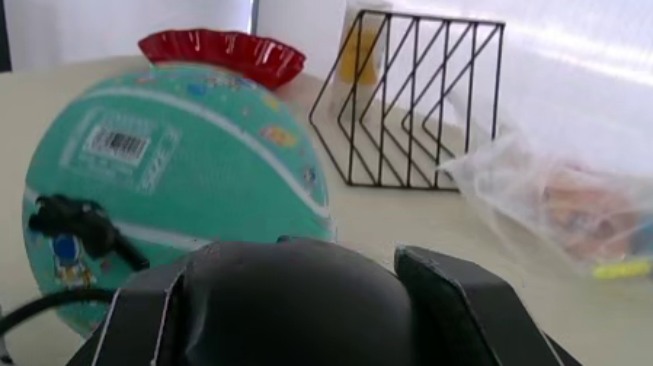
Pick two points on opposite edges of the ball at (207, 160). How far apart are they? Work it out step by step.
Actual size: about 14.7 cm
Opposite edges: (23, 203), (308, 138)
Size in the image = sqrt((308 - 23)^2 + (203 - 138)^2) = 292 px
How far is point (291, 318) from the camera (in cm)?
6.8
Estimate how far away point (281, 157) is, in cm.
27.1
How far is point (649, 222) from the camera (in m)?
0.502
